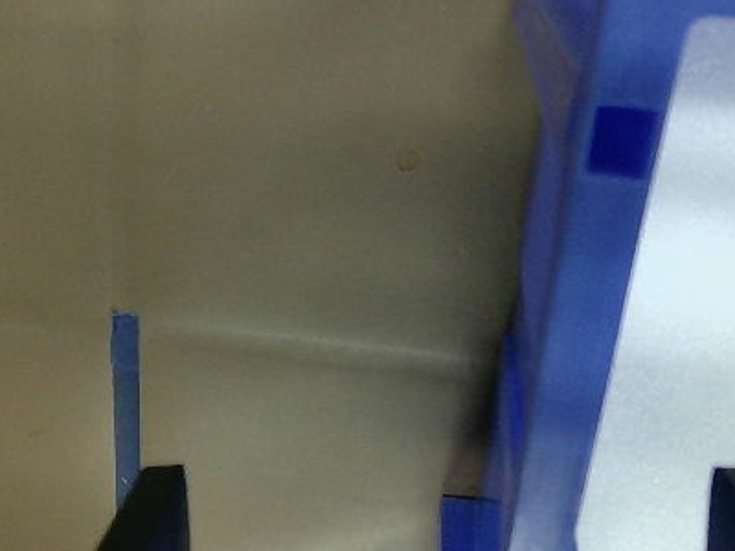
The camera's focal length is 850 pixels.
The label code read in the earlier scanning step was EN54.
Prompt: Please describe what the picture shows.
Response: The picture shows a tan surface with faint creases and a narrow blue strip on the left, a blue-edged object with a whitish area on the right, and dark gripper parts at the lower edges.

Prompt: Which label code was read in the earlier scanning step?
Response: EN54

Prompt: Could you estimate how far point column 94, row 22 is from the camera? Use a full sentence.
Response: The distance between the lens and point column 94, row 22 is 0.254m.

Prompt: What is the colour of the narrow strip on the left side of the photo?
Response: Blue

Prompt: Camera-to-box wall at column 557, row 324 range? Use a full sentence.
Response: The box wall at column 557, row 324 has a depth from the camera of 0.129m.

